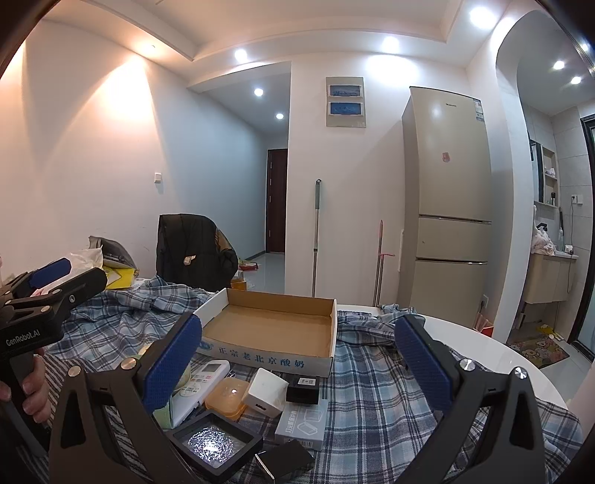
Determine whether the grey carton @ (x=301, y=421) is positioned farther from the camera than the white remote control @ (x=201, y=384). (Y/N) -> N.
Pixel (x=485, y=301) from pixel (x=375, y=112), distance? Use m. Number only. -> 1.691
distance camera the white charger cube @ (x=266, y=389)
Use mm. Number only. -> 217
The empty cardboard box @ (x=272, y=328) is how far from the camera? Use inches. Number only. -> 15.9
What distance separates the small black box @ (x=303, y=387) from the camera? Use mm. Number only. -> 205
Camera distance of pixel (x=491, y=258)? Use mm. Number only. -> 1141
